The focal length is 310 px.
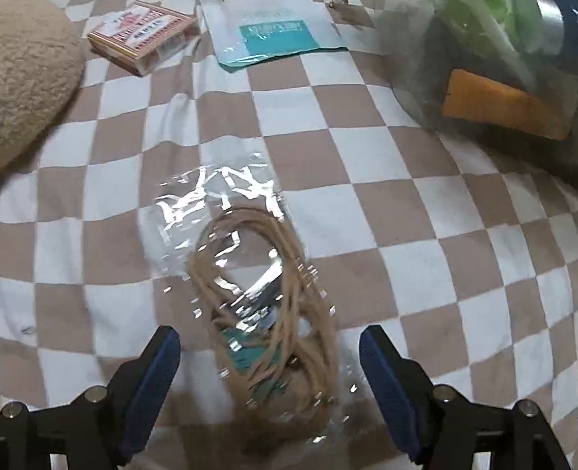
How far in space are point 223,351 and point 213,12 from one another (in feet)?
0.753

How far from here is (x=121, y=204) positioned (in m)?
0.150

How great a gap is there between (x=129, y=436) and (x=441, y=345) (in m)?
0.150

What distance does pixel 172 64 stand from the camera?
0.171m

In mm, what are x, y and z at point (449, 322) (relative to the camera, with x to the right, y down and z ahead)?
(88, 46, 149)

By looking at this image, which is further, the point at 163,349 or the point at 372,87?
the point at 372,87

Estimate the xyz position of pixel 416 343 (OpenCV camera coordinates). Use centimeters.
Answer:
(6.7, 5.5, 14.6)

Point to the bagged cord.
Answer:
[265,308]

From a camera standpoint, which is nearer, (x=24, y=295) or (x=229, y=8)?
(x=24, y=295)

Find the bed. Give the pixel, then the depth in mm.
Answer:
[448, 226], 163 mm

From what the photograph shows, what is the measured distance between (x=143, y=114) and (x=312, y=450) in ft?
0.680

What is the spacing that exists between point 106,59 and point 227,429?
25.2cm

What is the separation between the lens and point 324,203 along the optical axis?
6.20 inches

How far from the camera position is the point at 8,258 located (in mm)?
134

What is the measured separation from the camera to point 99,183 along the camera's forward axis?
15.1 centimetres

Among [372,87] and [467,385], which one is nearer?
[467,385]

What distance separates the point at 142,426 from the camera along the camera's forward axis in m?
0.069

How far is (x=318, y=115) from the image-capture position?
169 mm

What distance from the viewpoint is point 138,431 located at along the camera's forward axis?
6.6cm
